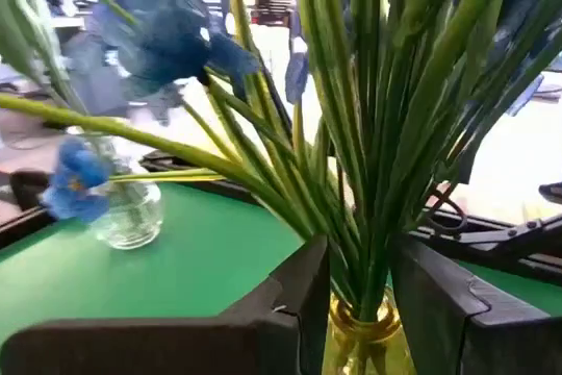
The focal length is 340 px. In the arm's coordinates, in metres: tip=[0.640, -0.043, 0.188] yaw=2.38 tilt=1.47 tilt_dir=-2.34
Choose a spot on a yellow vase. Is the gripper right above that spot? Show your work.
Yellow vase: pixel (365, 345)
Spot straight below the gripper: (360, 249)
Gap right in the picture ≈ 0.006 m
Gap up in the picture ≈ -0.002 m
Picture right, in the arm's axes = (cos(yaw), sin(yaw)) = (cos(2.38), sin(2.38)) = (-0.724, 0.690)
Picture up, in the arm's axes = (-sin(yaw), cos(yaw)) = (-0.690, -0.724)
Move = gap right × picture right + gap up × picture up = 0.006 × (-0.724, 0.690) + (-0.002) × (-0.690, -0.724) = (-0.003, 0.006) m
Goal = tip + move = (0.640, -0.043) + (-0.003, 0.006) = (0.637, -0.037) m
Distance to move = √((-0.003)² + 0.006²) = 0.007 m
Lined up (within 0.02 m)? 0.007 < 0.02, so yes
